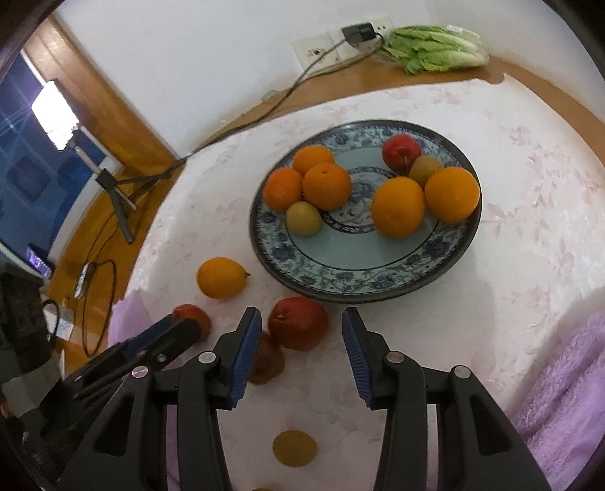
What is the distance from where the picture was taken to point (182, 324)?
137 millimetres

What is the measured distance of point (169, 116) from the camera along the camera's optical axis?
0.351 m

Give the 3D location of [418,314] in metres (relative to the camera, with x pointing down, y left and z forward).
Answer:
(0.034, -0.065, 0.118)

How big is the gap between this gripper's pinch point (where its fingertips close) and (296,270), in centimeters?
3.4

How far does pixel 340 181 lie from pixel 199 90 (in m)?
0.406

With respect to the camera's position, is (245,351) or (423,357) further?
(423,357)

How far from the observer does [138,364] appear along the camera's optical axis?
0.316ft

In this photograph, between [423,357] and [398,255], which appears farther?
[398,255]

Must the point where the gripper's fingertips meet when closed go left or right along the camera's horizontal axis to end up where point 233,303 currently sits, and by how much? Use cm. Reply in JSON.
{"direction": "left", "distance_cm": 5.5}

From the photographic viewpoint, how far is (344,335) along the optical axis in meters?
0.112

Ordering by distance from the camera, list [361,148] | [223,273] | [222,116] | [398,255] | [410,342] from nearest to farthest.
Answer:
[410,342], [398,255], [223,273], [361,148], [222,116]

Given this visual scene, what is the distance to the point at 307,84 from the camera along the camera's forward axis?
374mm

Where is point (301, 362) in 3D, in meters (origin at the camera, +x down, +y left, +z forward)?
(0.066, 0.001, 0.131)

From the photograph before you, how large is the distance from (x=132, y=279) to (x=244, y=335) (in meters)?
0.276

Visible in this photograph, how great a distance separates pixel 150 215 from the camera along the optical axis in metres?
0.354

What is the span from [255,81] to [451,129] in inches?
15.38

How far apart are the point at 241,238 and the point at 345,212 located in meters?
0.094

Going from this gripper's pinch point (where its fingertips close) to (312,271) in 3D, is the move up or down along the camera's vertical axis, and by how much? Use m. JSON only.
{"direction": "up", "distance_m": 0.025}

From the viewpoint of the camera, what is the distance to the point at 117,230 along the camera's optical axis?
16.63 inches

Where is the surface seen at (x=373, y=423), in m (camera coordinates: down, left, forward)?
(0.092, -0.038, 0.097)

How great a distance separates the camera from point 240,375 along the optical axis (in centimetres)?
7.3

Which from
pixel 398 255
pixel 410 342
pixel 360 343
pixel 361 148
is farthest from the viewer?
pixel 361 148

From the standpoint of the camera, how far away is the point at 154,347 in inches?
4.53

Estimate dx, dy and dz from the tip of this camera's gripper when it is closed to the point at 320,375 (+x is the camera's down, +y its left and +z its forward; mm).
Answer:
(35, -9, -6)

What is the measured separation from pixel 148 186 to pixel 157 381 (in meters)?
0.501

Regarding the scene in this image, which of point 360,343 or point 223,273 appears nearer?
point 360,343

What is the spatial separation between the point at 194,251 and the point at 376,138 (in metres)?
0.212
